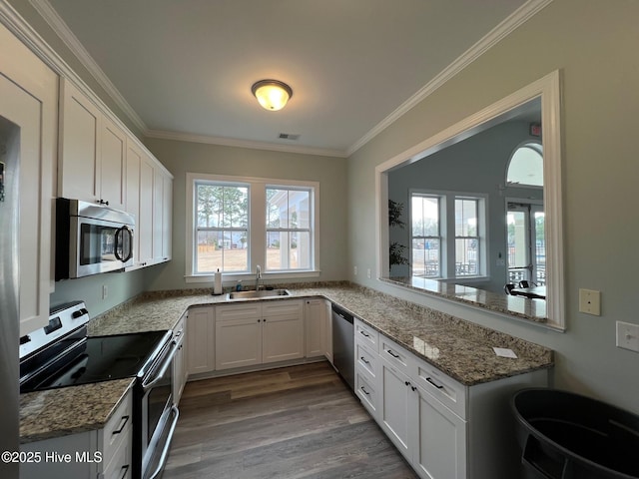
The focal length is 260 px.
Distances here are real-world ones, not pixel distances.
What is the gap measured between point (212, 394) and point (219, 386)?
5.6 inches

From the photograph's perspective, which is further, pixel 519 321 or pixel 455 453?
pixel 519 321

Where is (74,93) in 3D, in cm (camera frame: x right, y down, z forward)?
(-126, -75, 133)

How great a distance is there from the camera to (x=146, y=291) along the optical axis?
318cm

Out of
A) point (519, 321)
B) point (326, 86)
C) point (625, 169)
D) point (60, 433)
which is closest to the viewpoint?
point (60, 433)

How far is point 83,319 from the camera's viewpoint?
5.66 ft

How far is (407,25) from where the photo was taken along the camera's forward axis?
65.1 inches

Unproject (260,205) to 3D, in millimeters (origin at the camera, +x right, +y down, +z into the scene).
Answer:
(-840, -487, 3648)

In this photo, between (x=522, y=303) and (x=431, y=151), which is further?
(x=431, y=151)

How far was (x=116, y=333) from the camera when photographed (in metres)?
1.93

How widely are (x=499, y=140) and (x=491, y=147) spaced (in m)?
0.22

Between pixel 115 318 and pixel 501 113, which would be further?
pixel 115 318

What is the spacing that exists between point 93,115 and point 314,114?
1.90 meters

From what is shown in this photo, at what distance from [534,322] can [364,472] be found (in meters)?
1.44

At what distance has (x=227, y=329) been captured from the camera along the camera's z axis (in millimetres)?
2918

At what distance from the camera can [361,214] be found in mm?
3537

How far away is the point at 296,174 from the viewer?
3.79 meters

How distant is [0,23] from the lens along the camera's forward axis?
0.91 m

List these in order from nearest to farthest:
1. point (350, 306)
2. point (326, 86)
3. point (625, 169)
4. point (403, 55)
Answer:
point (625, 169) → point (403, 55) → point (326, 86) → point (350, 306)

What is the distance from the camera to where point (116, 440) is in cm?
113

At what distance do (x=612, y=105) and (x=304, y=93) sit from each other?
2062 mm

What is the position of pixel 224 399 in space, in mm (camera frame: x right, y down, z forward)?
(-936, 1573, 2533)

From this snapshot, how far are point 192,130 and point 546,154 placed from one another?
3.44 meters
